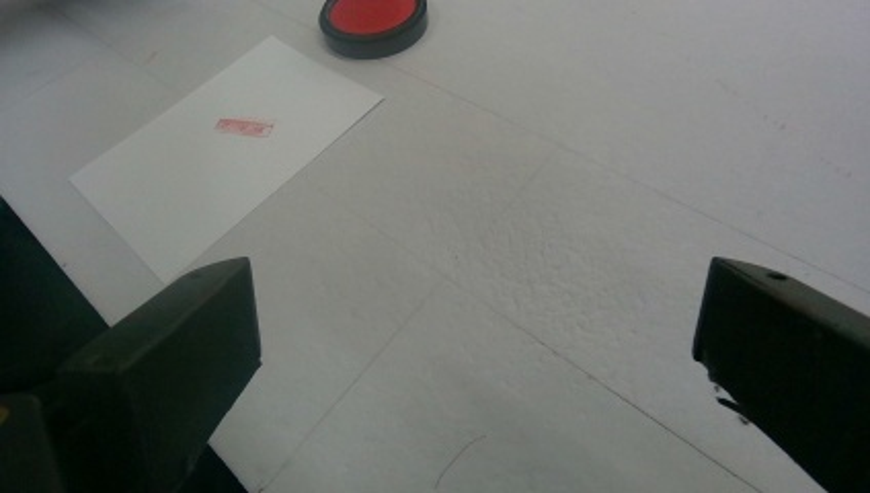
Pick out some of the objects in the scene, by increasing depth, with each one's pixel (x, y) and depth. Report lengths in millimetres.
- white paper sheet: [173, 187]; 235 mm
- red ink pad: [362, 29]; 269 mm

